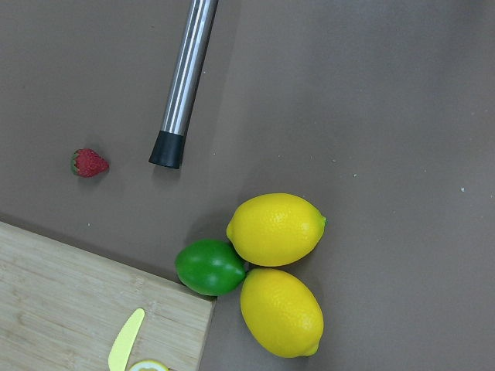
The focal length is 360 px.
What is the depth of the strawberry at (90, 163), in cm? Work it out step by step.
True size ~ 2.9 cm
Endpoints: (90, 149), (90, 176)
Size in the image = 176 - 149 = 27 px
Distance = focal length * true size / size in the image = 360 * 2.9 / 27 = 38.7 cm
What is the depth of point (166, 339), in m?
0.378
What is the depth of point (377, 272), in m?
0.349
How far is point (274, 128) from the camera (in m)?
0.367
